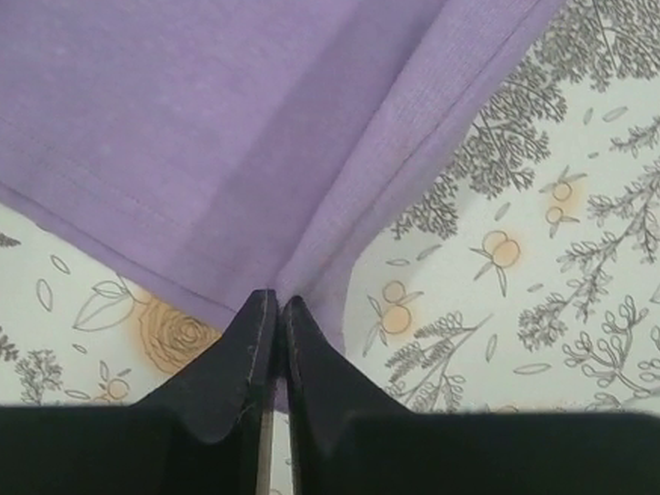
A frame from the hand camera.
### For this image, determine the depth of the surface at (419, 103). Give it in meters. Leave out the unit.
0.159

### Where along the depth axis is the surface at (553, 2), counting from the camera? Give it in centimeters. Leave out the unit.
16.5

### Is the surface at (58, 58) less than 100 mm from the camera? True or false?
False.

